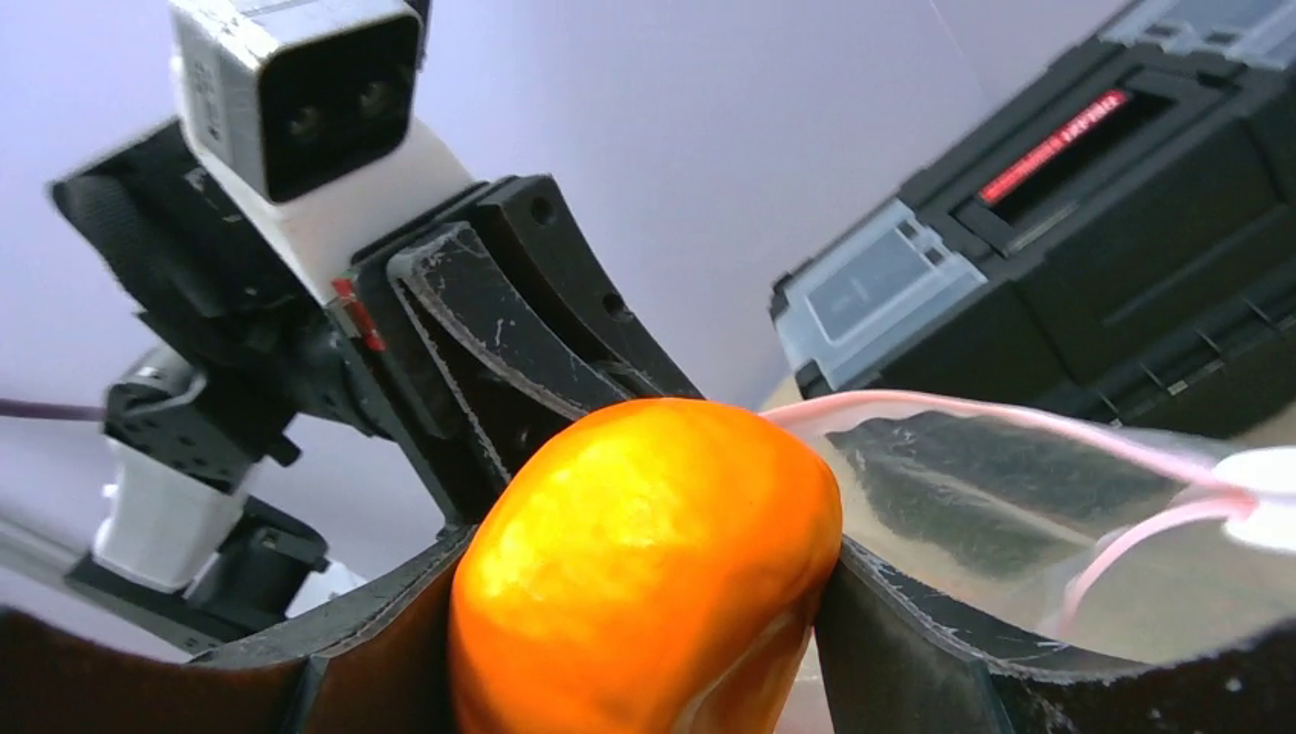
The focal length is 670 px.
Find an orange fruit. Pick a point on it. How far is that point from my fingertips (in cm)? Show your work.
Where the fingertips would meet: at (649, 539), depth: about 14.6 cm
Orange fruit: at (650, 558), depth: about 9.3 cm
Forward = object depth - fingertip depth = 9.3 - 14.6 = -5.3 cm
Right of the fingertips: about 0.1 cm
Down from the fingertips: about -1.0 cm
Total distance = sqrt(forward^2 + right^2 + down^2) = sqrt((-5.3)^2 + 0.1^2 + (-1.0)^2) = 5.4 cm
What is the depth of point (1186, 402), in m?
0.36
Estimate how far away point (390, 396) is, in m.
0.17
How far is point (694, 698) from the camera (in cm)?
9.3
